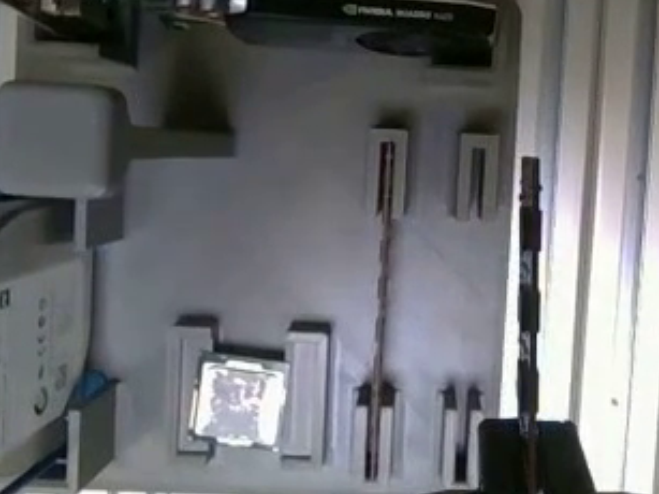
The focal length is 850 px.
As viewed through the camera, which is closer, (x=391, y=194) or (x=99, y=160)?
(x=99, y=160)

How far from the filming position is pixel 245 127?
1.169ft

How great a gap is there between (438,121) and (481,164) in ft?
0.088

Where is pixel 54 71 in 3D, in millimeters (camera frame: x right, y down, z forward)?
(-110, -71, 360)

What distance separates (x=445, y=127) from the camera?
34.7 cm

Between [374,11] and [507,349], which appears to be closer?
[374,11]

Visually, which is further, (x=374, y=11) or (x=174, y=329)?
(x=174, y=329)

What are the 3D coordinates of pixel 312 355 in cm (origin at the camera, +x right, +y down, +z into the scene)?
(-0.6, 4.4, 35.8)

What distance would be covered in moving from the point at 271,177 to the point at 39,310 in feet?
0.326

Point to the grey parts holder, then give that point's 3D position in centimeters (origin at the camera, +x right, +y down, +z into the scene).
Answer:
[277, 243], at (-2.0, -0.2, 36.1)

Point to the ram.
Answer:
(526,284)

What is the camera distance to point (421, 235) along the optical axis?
35.5 cm

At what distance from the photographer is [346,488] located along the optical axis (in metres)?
0.373

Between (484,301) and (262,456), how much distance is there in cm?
11.3

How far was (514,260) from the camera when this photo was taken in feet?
1.161

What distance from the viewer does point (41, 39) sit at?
1.064 ft

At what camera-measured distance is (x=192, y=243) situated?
1.198 ft

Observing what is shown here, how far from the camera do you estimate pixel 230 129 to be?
14.06 inches

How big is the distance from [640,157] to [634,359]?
8.8cm
